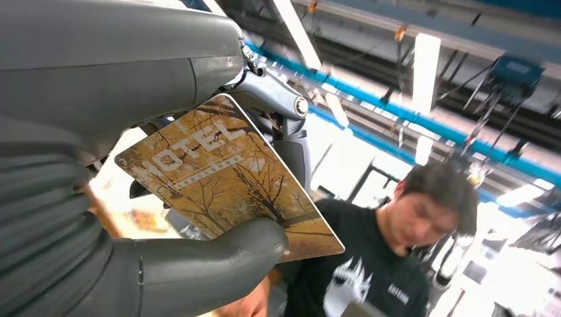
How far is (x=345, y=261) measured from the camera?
2.604 ft

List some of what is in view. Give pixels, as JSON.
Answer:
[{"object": "room key card", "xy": [227, 179]}]

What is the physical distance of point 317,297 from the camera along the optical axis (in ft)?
2.589
